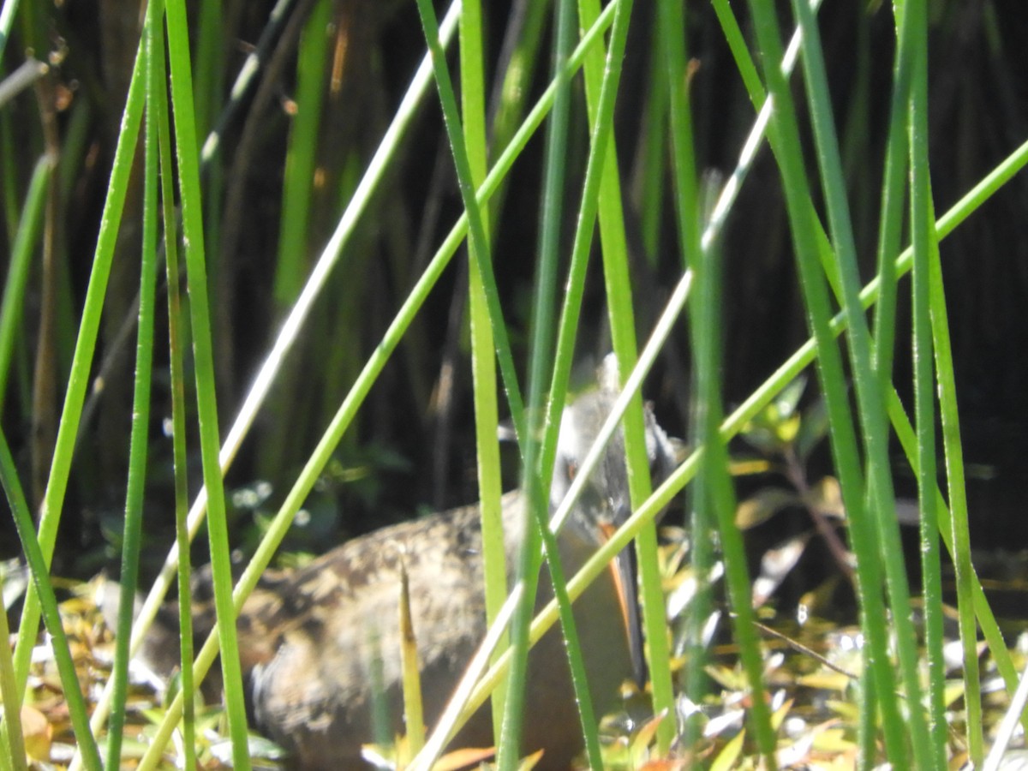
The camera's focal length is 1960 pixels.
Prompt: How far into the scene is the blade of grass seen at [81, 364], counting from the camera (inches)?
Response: The camera is 24 in from the blade of grass seen at [81, 364].

